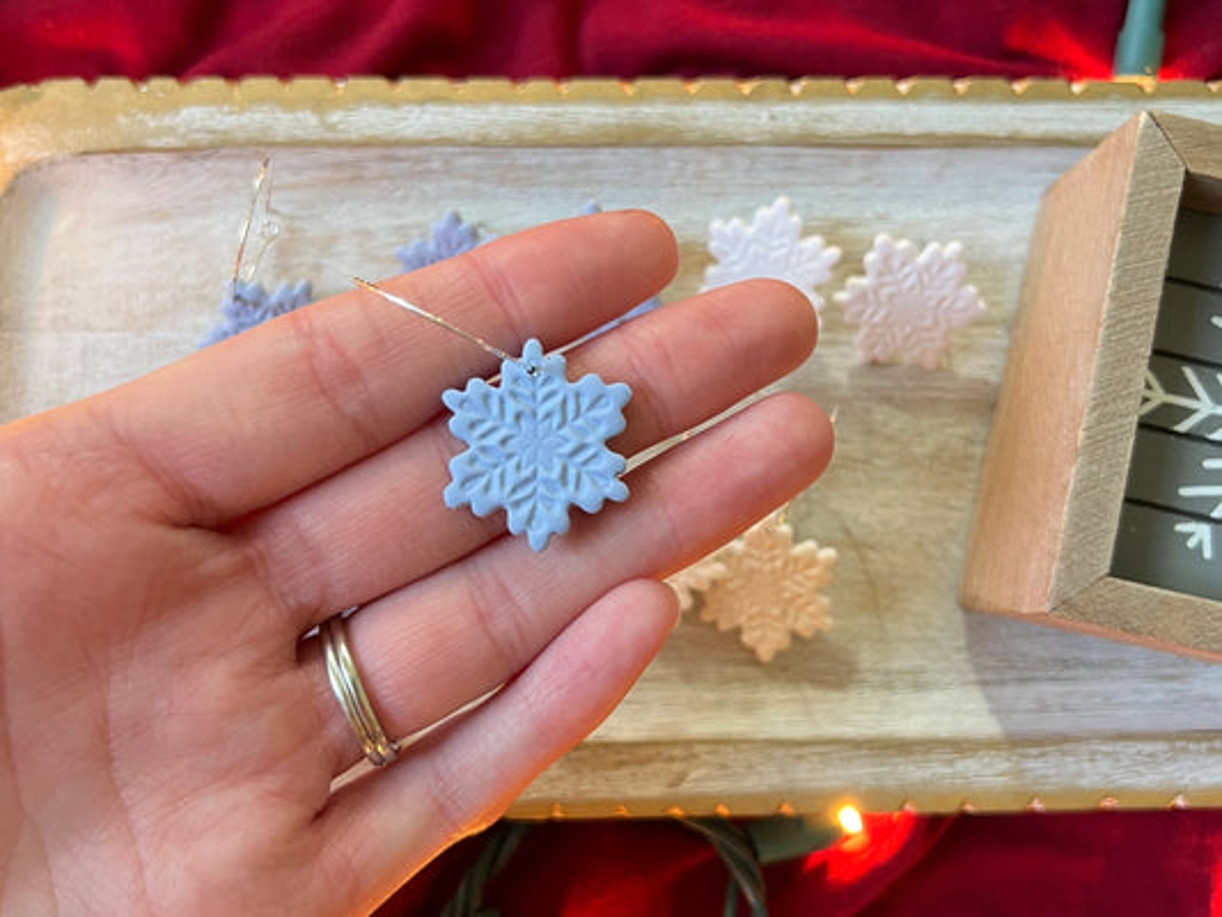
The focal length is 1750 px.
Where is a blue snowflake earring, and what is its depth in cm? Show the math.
Position in the image: (530, 439)
Opposite edges: (363, 280), (594, 512)
Size in pixels = √((594 - 363)² + (512 - 280)²) = 327 px
Real size ≈ 4.6 cm
Distance = focal length · real size / size in pixels = 1750 · 4.6 / 327 = 24.6 cm
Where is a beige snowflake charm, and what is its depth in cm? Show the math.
Position in the image: (771, 588)
Opposite edges: (741, 638), (801, 542)
Size in pixels = √((801 - 741)² + (638 - 542)²) = 113 px
Real size ≈ 1.8 cm
Distance = focal length · real size / size in pixels = 1750 · 1.8 / 113 = 27.9 cm
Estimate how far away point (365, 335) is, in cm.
24.8
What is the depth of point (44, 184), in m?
0.29
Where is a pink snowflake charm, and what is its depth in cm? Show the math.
Position in the image: (909, 303)
Opposite edges: (854, 342), (961, 262)
Size in pixels = √((961 - 854)² + (342 - 262)²) = 134 px
Real size ≈ 2.2 cm
Distance = focal length · real size / size in pixels = 1750 · 2.2 / 134 = 28.7 cm
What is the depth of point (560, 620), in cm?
24.9
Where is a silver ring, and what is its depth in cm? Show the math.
Position in the image: (354, 695)
Opposite edges: (324, 622), (384, 766)
Size in pixels = √((384 - 324)² + (766 - 622)²) = 156 px
Real size ≈ 2.2 cm
Distance = focal length · real size / size in pixels = 1750 · 2.2 / 156 = 24.7 cm
